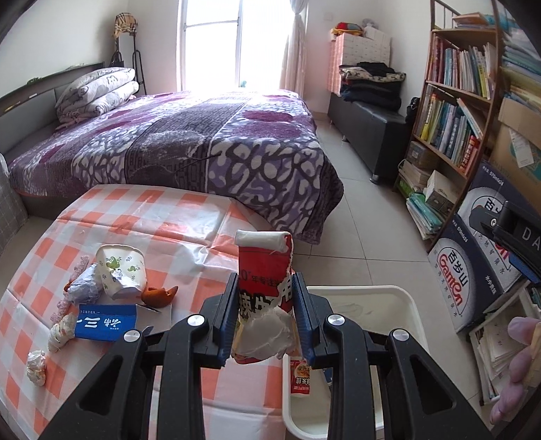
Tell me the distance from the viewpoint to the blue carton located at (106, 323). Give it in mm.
Depth: 192 millimeters.
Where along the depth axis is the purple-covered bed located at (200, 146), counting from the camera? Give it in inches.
Close to 19.4 inches.
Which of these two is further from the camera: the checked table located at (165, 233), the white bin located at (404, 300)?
That's the checked table.
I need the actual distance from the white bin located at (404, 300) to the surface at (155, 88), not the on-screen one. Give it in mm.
3016 millimeters
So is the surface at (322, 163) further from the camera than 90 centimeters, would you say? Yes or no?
No
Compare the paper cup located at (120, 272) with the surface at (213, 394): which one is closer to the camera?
The nearer one is the surface at (213, 394).
